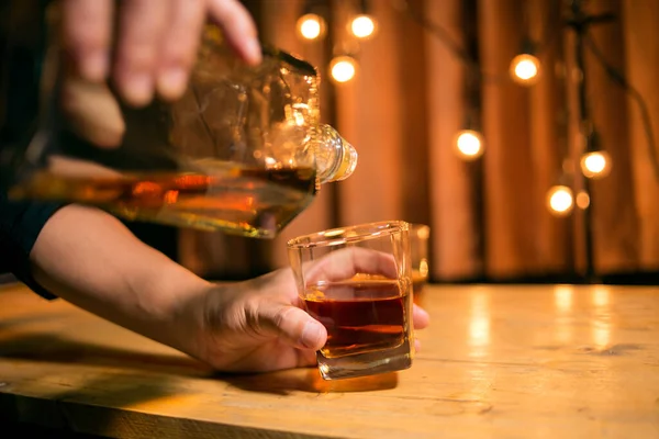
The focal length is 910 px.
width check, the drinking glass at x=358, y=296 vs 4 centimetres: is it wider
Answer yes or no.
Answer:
Yes
